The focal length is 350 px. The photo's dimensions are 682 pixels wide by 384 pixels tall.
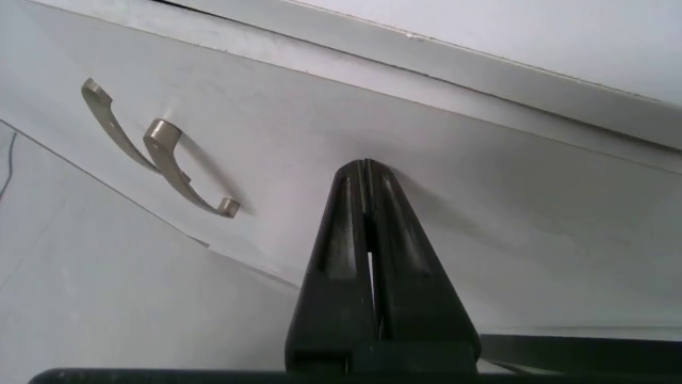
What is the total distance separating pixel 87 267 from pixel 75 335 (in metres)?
0.175

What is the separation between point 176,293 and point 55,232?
0.427m

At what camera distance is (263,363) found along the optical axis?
84.4 centimetres

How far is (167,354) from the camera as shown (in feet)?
2.836

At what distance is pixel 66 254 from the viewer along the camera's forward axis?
38.07 inches

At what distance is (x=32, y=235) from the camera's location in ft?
3.267

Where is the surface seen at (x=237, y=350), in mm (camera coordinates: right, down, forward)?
(-252, 400, 861)

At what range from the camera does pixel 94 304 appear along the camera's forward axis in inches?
35.96

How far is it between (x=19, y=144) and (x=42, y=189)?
0.198 metres

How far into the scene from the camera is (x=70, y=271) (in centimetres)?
94.8

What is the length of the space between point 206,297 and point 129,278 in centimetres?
22.4

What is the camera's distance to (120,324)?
892 millimetres

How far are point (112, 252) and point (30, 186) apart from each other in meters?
0.378

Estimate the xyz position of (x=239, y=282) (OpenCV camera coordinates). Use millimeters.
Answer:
(-261, 242, 911)

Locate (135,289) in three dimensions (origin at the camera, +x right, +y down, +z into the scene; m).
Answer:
(-0.542, 0.267, 0.922)

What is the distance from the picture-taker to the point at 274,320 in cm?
87.9

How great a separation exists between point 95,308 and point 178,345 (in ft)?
0.831

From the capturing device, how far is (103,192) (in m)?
1.021
